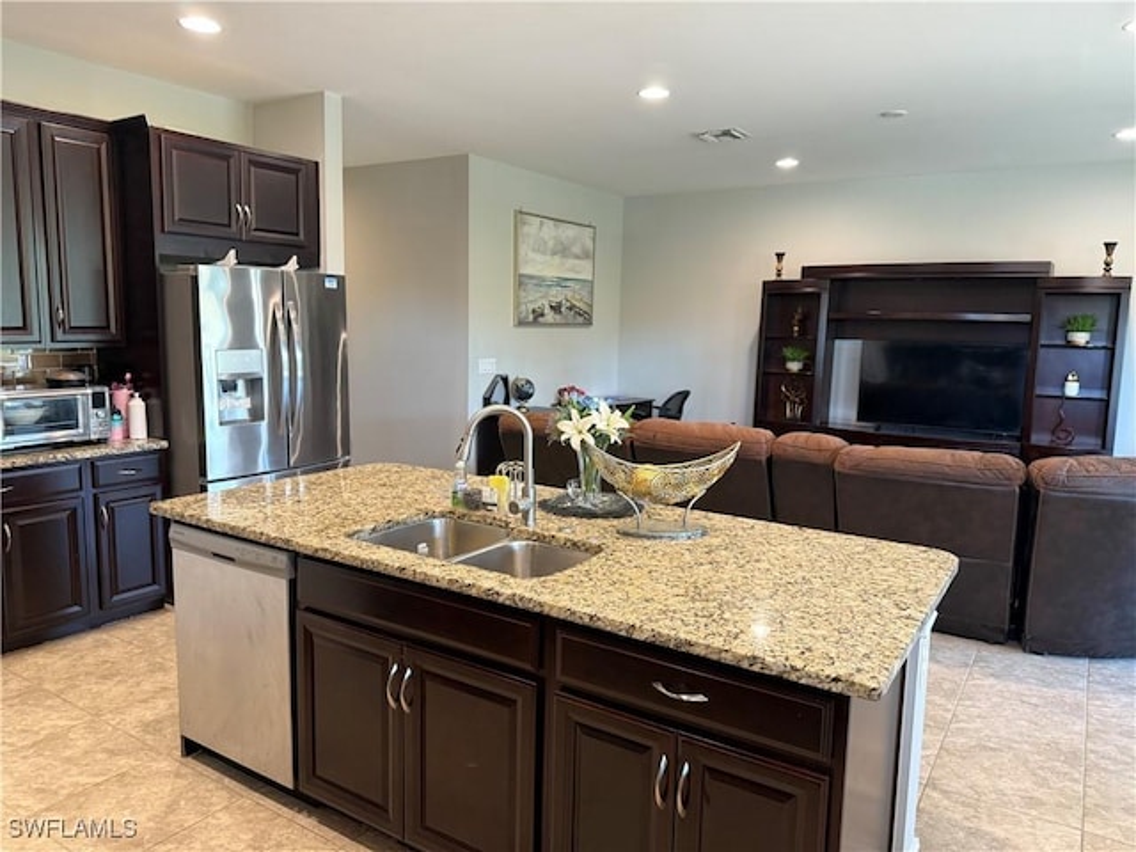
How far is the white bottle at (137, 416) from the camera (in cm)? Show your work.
Edges: (134, 391), (138, 441)
Real size ≈ 24.7 cm
Size in pixels = √((138 − 134)² + (441 − 391)²) = 50 px
Focal length ≈ 800 px
Distance = focal length × real size ÷ size in pixels = 800 × 24.7 ÷ 50 = 395.2 cm
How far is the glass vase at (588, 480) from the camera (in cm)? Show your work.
Edges: (586, 446), (590, 505)
Real size ≈ 19.2 cm
Size in pixels = √((590 − 586)² + (505 − 446)²) = 59 px
Distance = focal length × real size ÷ size in pixels = 800 × 19.2 ÷ 59 = 260.3 cm
